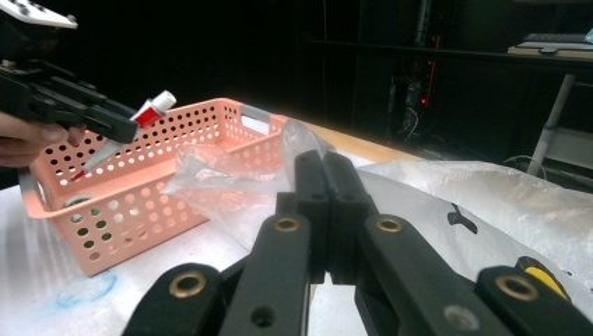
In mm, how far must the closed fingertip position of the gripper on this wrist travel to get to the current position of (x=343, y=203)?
33

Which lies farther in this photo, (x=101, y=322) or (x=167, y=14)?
(x=167, y=14)

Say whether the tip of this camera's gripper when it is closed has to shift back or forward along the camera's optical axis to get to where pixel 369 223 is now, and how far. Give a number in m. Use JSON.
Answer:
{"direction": "back", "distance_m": 0.039}

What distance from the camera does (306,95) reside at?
1474mm

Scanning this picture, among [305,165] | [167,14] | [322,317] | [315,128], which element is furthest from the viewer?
[167,14]

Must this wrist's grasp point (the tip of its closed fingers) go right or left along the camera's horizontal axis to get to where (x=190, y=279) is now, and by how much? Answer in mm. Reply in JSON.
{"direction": "left", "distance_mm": 29}

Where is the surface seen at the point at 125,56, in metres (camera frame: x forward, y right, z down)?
(0.999, -0.565, -0.367)

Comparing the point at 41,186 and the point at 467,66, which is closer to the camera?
the point at 41,186

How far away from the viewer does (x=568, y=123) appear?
1281mm

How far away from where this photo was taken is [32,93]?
249mm

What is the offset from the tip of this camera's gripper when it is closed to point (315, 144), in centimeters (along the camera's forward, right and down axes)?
(2.5, 0.0, -1.7)

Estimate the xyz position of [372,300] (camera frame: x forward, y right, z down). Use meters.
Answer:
(0.075, 0.019, 0.033)

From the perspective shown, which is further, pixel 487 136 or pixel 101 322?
pixel 487 136

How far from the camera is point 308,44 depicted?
136.9cm

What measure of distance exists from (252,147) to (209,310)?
319mm

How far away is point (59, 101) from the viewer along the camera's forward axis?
0.850 feet

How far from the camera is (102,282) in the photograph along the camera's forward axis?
0.284 metres

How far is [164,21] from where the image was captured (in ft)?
3.512

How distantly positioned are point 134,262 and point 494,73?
6.008 feet

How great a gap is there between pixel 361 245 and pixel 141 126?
0.279 meters

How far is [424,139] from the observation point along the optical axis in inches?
75.83

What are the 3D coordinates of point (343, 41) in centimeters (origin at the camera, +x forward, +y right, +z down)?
(137.5, 21.5, -57.3)

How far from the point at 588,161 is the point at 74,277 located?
1754mm

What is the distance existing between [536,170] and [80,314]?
1.705 metres

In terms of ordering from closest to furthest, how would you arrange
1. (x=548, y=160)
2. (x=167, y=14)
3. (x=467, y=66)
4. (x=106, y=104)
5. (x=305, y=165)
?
(x=305, y=165)
(x=106, y=104)
(x=167, y=14)
(x=548, y=160)
(x=467, y=66)

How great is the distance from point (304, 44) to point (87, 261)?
1272mm

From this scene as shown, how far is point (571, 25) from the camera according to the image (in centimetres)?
135.1
